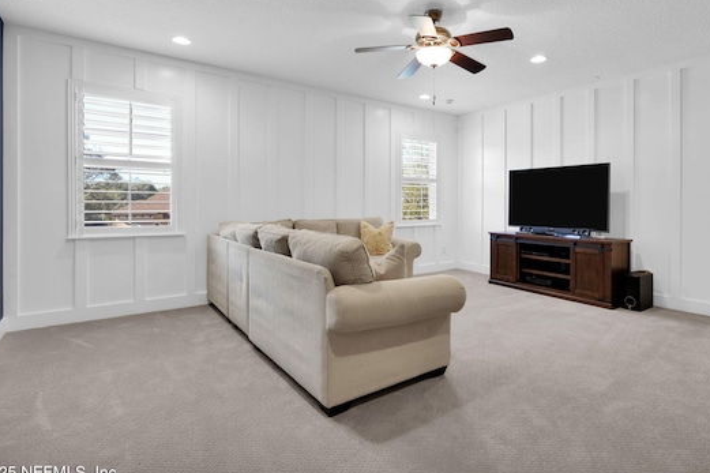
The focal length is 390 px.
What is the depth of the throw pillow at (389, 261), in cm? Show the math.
Opposite edges: (398, 243), (398, 279)
Actual size ≈ 22.8 cm
Size in the image = 279 - 243 = 36 px
Distance = focal length × actual size / size in the image = 390 × 22.8 / 36 = 247.0 cm
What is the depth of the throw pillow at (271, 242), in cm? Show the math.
Opposite edges: (256, 231), (291, 231)
Actual size ≈ 25.8 cm
Size in the image = 291 - 256 = 35 px
Distance = focal length × actual size / size in the image = 390 × 25.8 / 35 = 287.5 cm
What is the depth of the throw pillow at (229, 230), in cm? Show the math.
Opposite edges: (217, 233), (241, 222)
Actual size ≈ 28.7 cm
Size in the image = √((241 - 217)² + (233 - 222)²) = 26 px
Distance = focal length × actual size / size in the image = 390 × 28.7 / 26 = 430.5 cm
